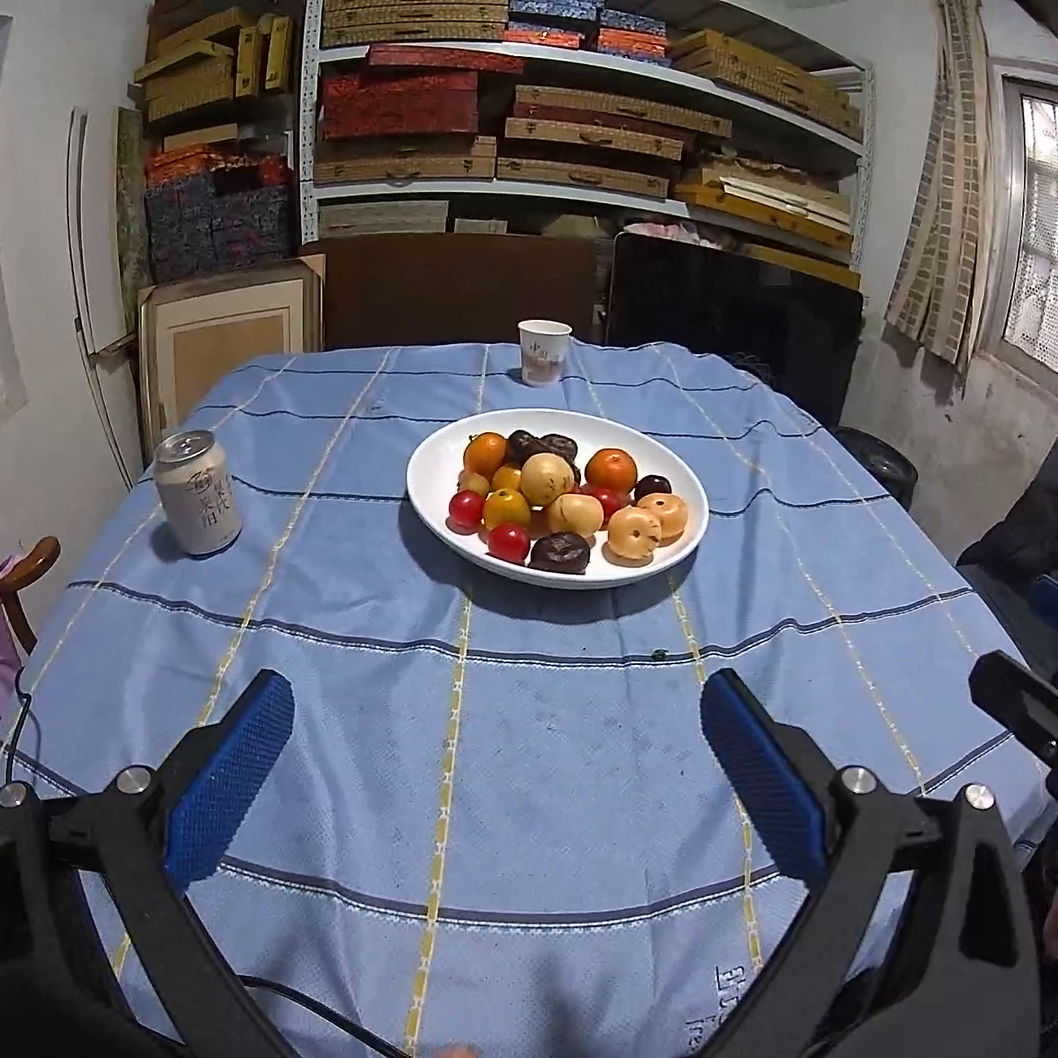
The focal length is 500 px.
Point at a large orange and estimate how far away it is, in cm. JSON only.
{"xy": [614, 468], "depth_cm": 41.7}
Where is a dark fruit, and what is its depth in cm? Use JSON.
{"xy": [559, 553], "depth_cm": 34.7}
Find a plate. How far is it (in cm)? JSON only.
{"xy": [437, 461], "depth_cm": 44.6}
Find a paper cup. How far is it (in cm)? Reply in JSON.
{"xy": [545, 339], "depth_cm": 62.5}
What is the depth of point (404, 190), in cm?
118.7
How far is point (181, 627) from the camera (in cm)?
30.4
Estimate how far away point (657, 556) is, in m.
0.376
